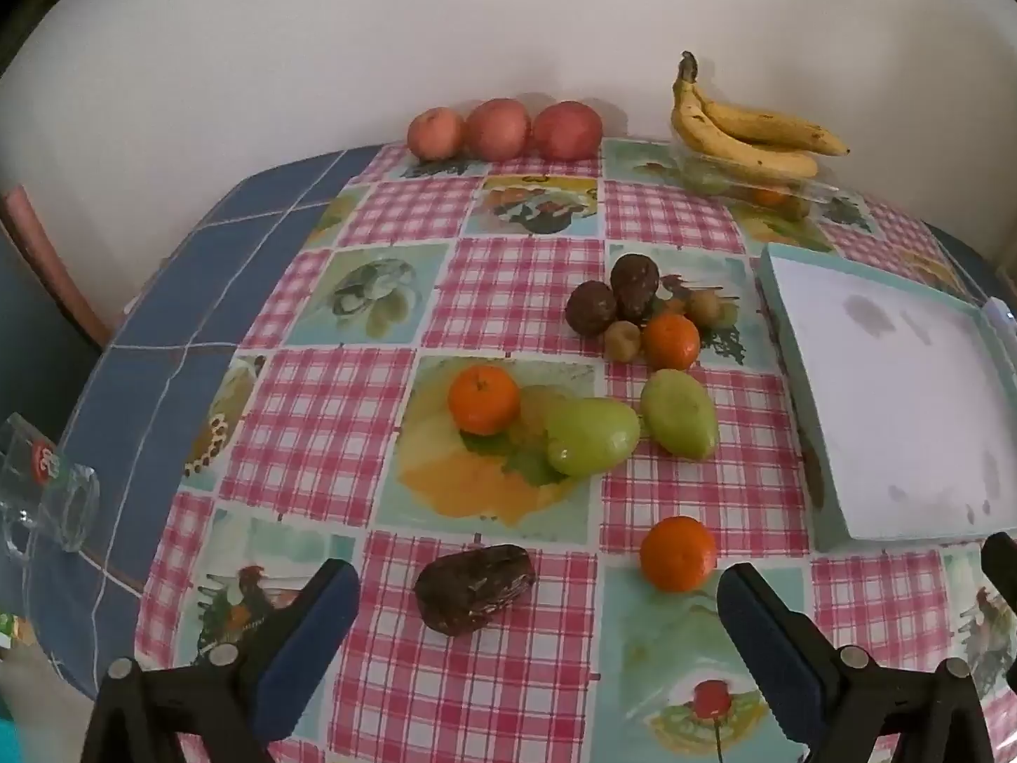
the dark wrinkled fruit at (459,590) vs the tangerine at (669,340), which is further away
The tangerine, I'd say.
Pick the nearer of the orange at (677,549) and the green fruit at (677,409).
The orange is closer to the camera.
